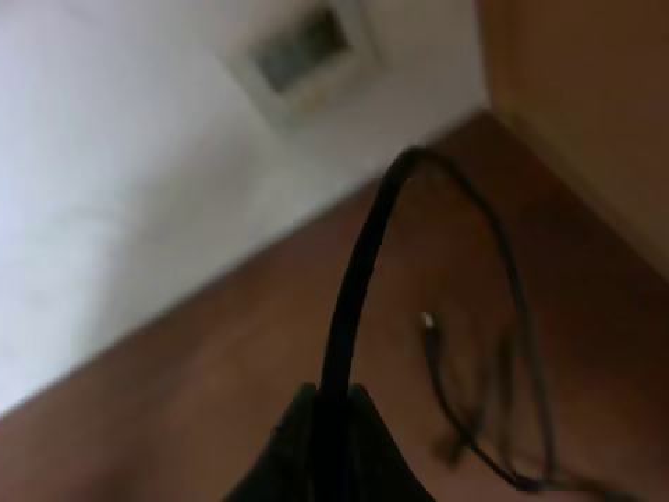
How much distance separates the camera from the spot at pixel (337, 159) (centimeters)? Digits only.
52.5

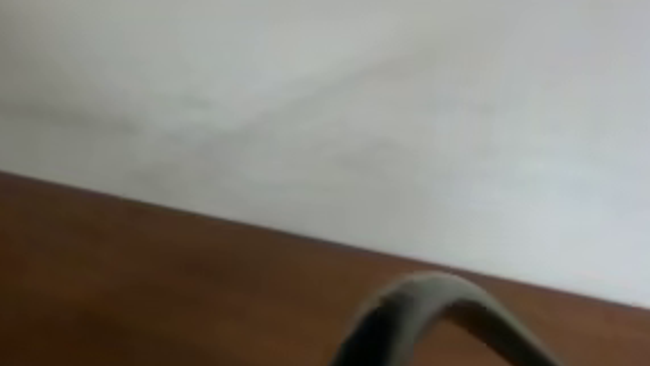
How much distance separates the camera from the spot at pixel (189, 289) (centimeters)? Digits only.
76.0

